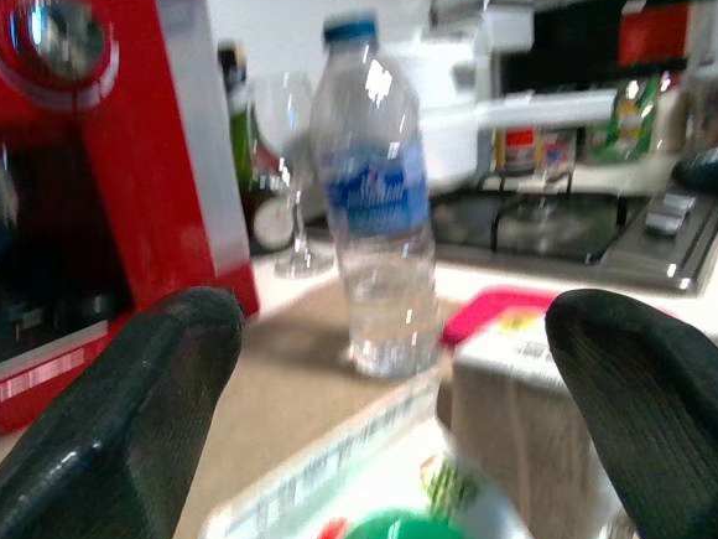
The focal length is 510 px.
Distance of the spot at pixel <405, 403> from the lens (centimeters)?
Along the camera's viewing axis, the spot at pixel <405, 403> is 12.6 centimeters out.
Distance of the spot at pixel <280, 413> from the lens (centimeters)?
Along the camera's viewing axis, the spot at pixel <280, 413> is 30.4 centimeters out.
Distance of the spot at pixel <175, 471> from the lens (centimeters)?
Along the camera's viewing axis, the spot at pixel <175, 471> is 7.1 centimeters out.
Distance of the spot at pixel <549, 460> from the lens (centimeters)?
Along the camera's viewing axis, the spot at pixel <549, 460> is 14.9 centimeters out.
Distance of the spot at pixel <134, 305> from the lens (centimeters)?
Along the camera's viewing axis, the spot at pixel <134, 305> is 36.3 centimeters out.
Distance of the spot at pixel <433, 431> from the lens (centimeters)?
Along the camera's viewing axis, the spot at pixel <433, 431> is 12.8 centimeters out.
